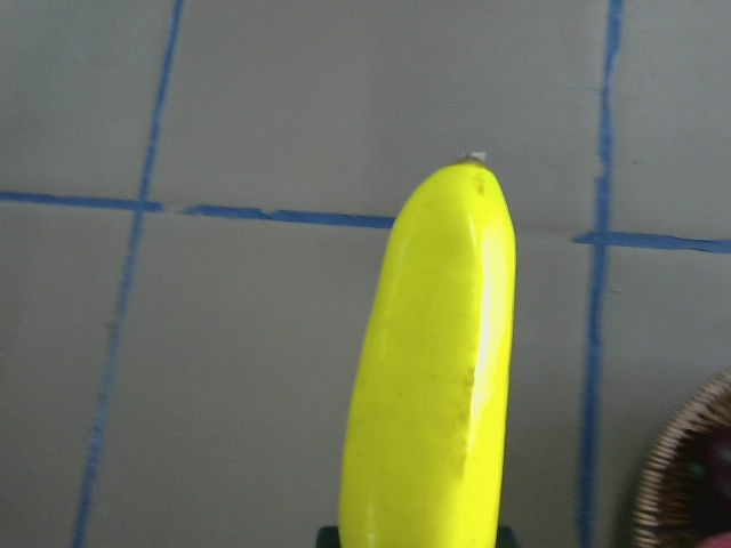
### Is the surface at (570, 436) nearer to the camera than the surface at (665, 469), or the other way round?
Comparing the surface at (665, 469) and the surface at (570, 436), the smaller distance from the camera belongs to the surface at (665, 469).

### What's the camera depth reading for the surface at (336, 461)?
The photo places the surface at (336, 461) at a depth of 40cm.

### How far off is the surface at (645, 258) from whoever took this picture?
The surface at (645, 258) is at a depth of 37cm.

### camera to the surface at (624, 67) distance pls
From the lens, the surface at (624, 67) is about 39cm away.

### how far is it the surface at (336, 461) to the surface at (98, 531)
Straight-line distance, the surface at (336, 461) to the surface at (98, 531): 22cm.

### How far away does the surface at (540, 230) sit from the point where this was shot?
From where the picture was taken, the surface at (540, 230) is about 39cm away.

### Quick one: depth of the surface at (98, 531)?
The surface at (98, 531) sits 45cm from the camera.

